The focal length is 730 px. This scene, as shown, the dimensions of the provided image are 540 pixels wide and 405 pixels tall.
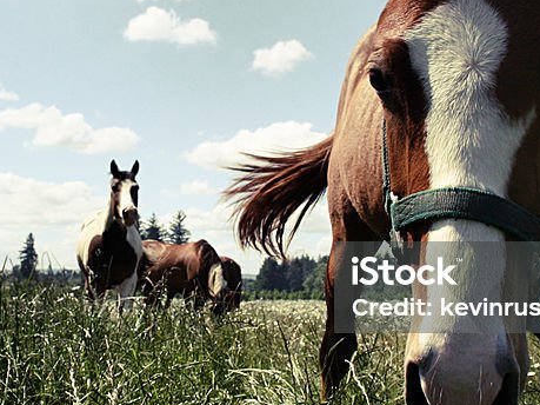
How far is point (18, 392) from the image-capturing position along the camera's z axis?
11.3ft

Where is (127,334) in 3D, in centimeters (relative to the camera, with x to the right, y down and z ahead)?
(-95, 88, 487)

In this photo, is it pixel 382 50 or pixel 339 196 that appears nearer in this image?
pixel 382 50

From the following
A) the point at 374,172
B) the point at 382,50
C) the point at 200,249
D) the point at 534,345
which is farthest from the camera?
the point at 200,249

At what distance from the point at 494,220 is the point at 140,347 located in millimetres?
3163

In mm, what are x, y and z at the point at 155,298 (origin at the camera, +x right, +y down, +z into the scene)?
(-1329, 1105, 8456)

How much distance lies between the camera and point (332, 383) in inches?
148

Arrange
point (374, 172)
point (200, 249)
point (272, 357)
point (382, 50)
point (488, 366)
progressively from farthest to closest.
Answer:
point (200, 249) > point (272, 357) > point (374, 172) > point (382, 50) > point (488, 366)

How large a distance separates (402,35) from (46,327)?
3031 millimetres

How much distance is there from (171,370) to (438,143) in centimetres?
252

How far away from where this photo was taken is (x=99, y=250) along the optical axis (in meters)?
11.7

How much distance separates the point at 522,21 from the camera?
2.03m

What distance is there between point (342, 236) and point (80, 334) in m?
1.67

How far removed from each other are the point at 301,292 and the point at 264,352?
35.2 metres

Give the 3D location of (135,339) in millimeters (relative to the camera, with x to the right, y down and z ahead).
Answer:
(-858, 869, 4655)

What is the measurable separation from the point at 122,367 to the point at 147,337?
6.24ft

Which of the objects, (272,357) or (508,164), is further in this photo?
(272,357)

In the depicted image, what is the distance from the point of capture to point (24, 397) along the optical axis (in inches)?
123

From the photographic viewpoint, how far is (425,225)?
1.94 metres

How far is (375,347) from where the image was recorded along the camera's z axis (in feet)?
14.3

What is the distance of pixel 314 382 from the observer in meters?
3.82

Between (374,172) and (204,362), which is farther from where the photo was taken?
(204,362)

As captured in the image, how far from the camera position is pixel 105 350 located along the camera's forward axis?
4.29 m
